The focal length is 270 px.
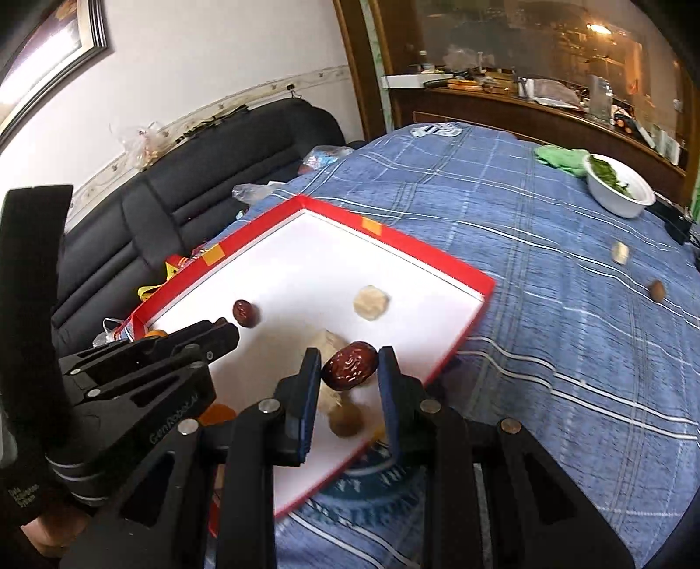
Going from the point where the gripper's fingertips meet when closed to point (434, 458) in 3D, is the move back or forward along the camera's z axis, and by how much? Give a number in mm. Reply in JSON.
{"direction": "back", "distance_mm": 74}

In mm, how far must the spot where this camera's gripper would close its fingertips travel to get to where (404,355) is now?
67

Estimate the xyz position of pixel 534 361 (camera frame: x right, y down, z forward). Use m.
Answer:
(0.136, 0.052, 0.155)

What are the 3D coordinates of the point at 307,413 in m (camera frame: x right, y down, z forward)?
(-0.012, 0.039, 0.078)

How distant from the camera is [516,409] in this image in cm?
13.7

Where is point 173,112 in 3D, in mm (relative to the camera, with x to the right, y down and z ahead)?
(-788, -800, 834)

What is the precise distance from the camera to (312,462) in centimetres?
14.1

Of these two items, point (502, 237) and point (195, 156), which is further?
point (195, 156)

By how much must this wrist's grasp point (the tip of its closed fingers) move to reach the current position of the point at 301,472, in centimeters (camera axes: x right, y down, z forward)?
(-2.9, 7.7, 0.8)

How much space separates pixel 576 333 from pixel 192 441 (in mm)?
252

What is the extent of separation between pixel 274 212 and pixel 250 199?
0.614 meters

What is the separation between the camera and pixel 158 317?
254 millimetres

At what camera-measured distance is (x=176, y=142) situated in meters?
0.896

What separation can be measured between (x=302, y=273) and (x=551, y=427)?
0.249 m

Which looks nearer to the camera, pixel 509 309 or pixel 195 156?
pixel 509 309

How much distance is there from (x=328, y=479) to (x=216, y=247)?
261mm

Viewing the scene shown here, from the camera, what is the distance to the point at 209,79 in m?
0.848

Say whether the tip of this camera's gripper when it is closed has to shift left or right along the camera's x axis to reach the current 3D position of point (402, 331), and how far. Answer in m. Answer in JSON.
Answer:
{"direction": "right", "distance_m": 0.040}

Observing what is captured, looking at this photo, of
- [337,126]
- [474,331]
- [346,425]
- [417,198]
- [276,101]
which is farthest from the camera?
[337,126]

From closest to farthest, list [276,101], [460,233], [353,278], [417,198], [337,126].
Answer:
1. [353,278]
2. [460,233]
3. [417,198]
4. [276,101]
5. [337,126]

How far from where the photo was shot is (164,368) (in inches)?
3.67

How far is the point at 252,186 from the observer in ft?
2.746

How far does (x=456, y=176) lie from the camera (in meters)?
0.365

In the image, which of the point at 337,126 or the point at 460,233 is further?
the point at 337,126

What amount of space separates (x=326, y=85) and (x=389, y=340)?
154.3cm

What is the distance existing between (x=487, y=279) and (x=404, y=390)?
0.141 metres

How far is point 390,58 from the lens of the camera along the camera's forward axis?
2.689 feet
